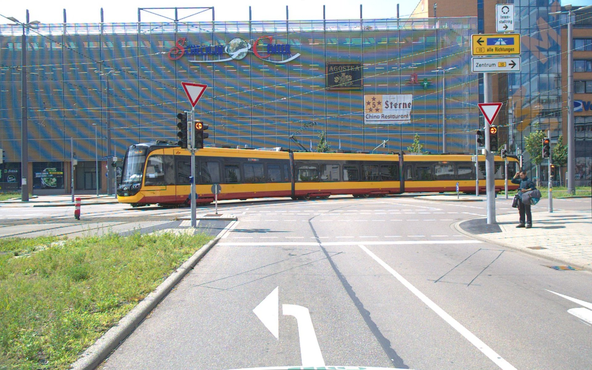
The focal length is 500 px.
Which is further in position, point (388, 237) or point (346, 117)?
point (346, 117)

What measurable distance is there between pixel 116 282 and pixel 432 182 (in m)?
38.2

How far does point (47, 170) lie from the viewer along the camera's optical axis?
236ft

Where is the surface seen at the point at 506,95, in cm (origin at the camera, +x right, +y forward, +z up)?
(3200, 7754, 1286)

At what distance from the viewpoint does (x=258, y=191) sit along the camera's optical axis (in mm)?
32682

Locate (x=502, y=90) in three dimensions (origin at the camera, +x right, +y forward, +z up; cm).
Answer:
(3134, 7726, 1354)

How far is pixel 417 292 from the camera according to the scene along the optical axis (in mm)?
6902

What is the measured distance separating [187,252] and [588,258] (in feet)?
25.2

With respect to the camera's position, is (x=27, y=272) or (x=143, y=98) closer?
(x=27, y=272)

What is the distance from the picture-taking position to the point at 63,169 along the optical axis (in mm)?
72163

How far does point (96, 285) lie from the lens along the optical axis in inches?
270

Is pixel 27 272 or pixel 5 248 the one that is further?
pixel 5 248

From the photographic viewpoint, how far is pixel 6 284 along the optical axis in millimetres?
7205

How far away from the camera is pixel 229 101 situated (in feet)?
234

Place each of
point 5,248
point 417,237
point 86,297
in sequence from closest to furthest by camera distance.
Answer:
point 86,297 → point 5,248 → point 417,237

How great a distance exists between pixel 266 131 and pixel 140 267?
63854 mm

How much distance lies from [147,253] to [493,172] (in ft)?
132

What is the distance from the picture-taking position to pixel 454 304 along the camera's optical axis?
20.8 feet

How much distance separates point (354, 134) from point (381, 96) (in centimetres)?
645

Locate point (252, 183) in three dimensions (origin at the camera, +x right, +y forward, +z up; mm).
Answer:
(-3118, 32120, -87)

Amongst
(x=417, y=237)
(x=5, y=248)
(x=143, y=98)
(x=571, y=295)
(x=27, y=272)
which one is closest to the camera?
(x=571, y=295)

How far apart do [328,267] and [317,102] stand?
63750mm

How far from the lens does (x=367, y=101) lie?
7145 centimetres
